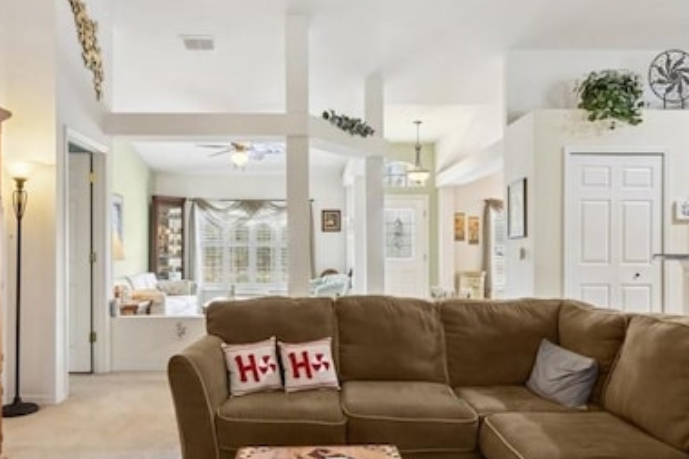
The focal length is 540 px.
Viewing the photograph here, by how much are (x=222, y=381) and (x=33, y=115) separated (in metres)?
2.77

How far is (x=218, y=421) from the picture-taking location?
7.91 ft

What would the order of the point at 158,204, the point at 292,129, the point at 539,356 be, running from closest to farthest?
the point at 539,356 → the point at 292,129 → the point at 158,204

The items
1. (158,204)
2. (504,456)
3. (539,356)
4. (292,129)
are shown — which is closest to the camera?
(504,456)

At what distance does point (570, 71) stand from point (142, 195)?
21.9 feet

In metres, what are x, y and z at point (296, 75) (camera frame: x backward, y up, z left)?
(-5.22, 1.46, 0.46)

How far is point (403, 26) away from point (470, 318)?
3.44 meters

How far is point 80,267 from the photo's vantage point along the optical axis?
5.06 m

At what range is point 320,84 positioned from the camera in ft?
23.1

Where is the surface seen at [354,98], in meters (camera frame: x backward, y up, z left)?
(-7.60, 1.79, -0.13)

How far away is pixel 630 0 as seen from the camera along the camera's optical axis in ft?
17.0

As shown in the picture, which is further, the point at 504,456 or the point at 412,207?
the point at 412,207

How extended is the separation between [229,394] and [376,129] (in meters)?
4.23

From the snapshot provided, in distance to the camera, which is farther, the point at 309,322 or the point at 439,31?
the point at 439,31

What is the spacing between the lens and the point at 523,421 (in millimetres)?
2297

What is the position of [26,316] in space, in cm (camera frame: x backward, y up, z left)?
(-407, -67, 244)

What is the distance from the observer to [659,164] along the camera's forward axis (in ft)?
17.7

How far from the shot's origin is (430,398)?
2.60 m

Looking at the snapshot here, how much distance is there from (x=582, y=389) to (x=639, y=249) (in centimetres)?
330

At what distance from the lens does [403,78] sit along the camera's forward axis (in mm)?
6657

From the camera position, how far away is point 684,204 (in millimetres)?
5374

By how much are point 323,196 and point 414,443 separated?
804 centimetres

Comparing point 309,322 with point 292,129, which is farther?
point 292,129
